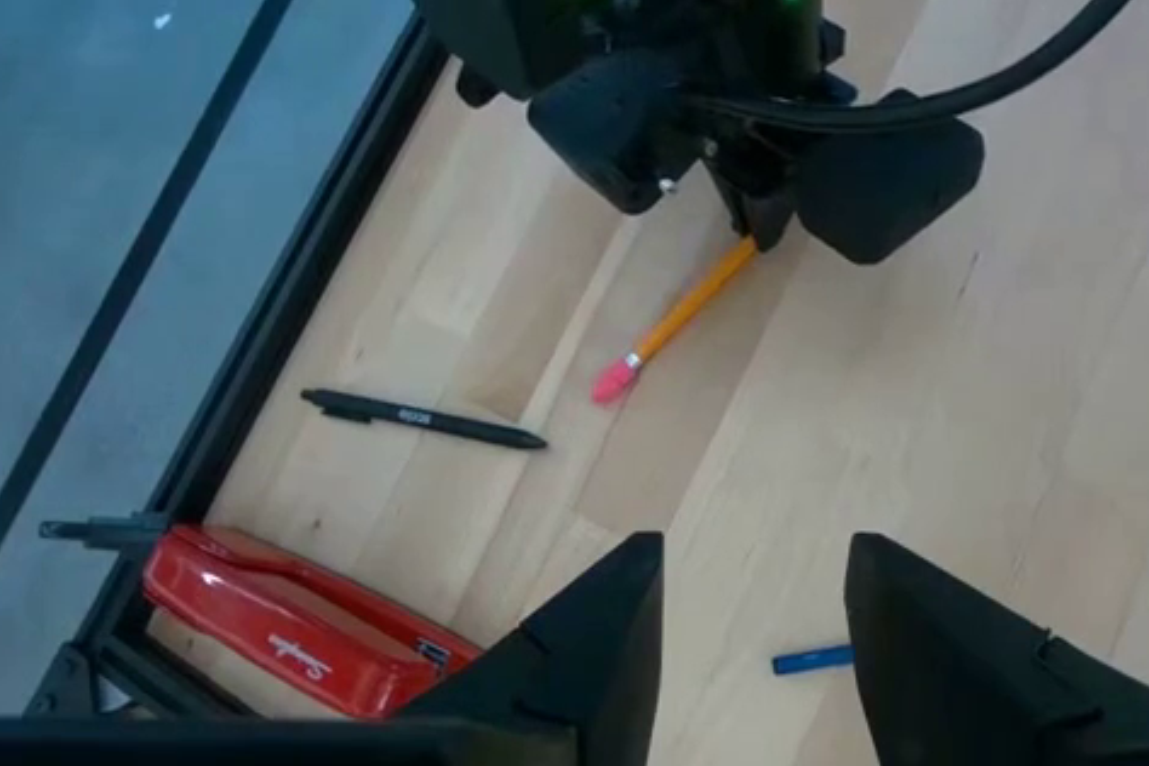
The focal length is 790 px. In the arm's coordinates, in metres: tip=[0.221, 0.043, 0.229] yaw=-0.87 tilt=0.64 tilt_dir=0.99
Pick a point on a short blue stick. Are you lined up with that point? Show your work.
Short blue stick: at (815, 660)
Spot straight below the gripper: (832, 622)
Gap right in the image ≈ -0.008 m
Gap up in the image ≈ -0.016 m
Image right, in the arm's axes = (cos(yaw), sin(yaw)) = (cos(-0.87), sin(-0.87)) = (0.645, -0.764)
Image up, in the arm's axes = (-sin(yaw), cos(yaw)) = (0.764, 0.645)
Move = gap right × image right + gap up × image up = -0.008 × (0.645, -0.764) + (-0.016) × (0.764, 0.645) = (-0.017, -0.004) m
Target = tip + move = (0.221, 0.043) + (-0.017, -0.004) = (0.204, 0.039) m
Distance to move = √((-0.017)² + (-0.004)²) = 0.017 m
Lined up (within 0.02 m)? 0.017 < 0.02, so yes
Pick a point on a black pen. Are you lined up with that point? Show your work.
Black pen: at (422, 420)
Spot straight below the gripper: (832, 622)
Gap right in the image ≈ -0.202 m
Gap up in the image ≈ 0.102 m
Image right, in the arm's axes = (cos(yaw), sin(yaw)) = (cos(-0.87), sin(-0.87)) = (0.645, -0.764)
Image up, in the arm's axes = (-sin(yaw), cos(yaw)) = (0.764, 0.645)
Move = gap right × image right + gap up × image up = -0.202 × (0.645, -0.764) + 0.102 × (0.764, 0.645) = (-0.052, 0.220) m
Target = tip + move = (0.221, 0.043) + (-0.052, 0.220) = (0.169, 0.263) m
Distance to move = √((-0.052)² + 0.220²) = 0.226 m
Lined up (within 0.02 m)? 0.226 ≥ 0.02, so no
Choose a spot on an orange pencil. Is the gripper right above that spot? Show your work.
Orange pencil: at (687, 304)
Spot straight below the gripper: (832, 622)
Gap right in the image ≈ -0.062 m
Gap up in the image ≈ 0.151 m
Image right, in the arm's axes = (cos(yaw), sin(yaw)) = (cos(-0.87), sin(-0.87)) = (0.645, -0.764)
Image up, in the arm's axes = (-sin(yaw), cos(yaw)) = (0.764, 0.645)
Move = gap right × image right + gap up × image up = -0.062 × (0.645, -0.764) + 0.151 × (0.764, 0.645) = (0.075, 0.145) m
Target = tip + move = (0.221, 0.043) + (0.075, 0.145) = (0.296, 0.188) m
Distance to move = √(0.075² + 0.145²) = 0.163 m
Lined up (within 0.02 m)? 0.163 ≥ 0.02, so no
